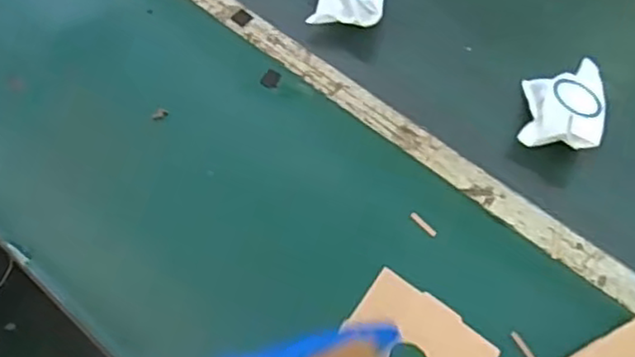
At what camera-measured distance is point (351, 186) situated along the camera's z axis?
27.37 inches

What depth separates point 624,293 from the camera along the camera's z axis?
2.147 ft

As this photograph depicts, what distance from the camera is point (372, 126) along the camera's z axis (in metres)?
0.72

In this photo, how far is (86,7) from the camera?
777 mm

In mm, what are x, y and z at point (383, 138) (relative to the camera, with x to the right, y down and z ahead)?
(70, -44, 718)

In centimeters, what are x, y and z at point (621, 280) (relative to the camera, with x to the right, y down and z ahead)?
(28.7, 9.6, 66.2)

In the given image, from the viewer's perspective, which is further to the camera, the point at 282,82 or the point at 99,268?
the point at 282,82

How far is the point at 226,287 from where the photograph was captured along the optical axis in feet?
2.21

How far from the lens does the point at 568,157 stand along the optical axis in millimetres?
711

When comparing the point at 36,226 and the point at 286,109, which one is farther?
the point at 286,109

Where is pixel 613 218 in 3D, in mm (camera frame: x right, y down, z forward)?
(309, 41, 729)

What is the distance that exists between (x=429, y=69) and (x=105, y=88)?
37.8 centimetres

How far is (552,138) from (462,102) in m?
0.11

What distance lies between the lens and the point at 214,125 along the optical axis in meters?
0.70

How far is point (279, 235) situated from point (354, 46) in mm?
265

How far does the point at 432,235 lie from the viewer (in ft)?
2.22

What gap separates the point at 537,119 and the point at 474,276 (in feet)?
0.60

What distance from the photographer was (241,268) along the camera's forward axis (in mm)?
679

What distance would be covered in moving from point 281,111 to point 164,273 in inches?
8.34

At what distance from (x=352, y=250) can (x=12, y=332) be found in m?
0.96
